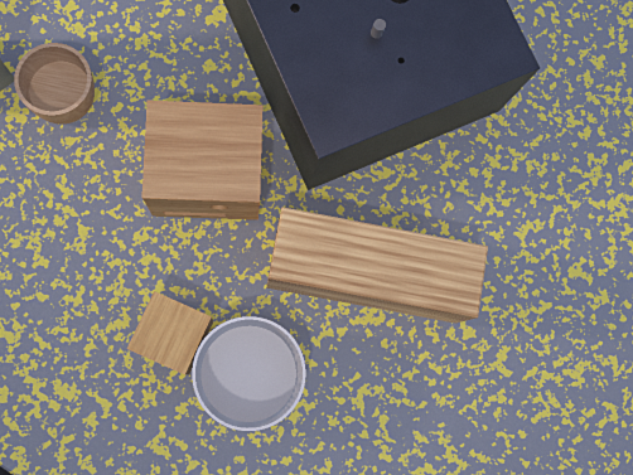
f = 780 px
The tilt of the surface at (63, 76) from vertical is 90 degrees.
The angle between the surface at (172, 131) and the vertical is 90 degrees.
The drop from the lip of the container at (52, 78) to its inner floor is 2.0 centimetres.
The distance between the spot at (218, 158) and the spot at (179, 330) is 10.7 centimetres.
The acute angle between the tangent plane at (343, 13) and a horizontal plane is 0 degrees.
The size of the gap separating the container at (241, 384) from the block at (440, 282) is 2.3 centimetres.
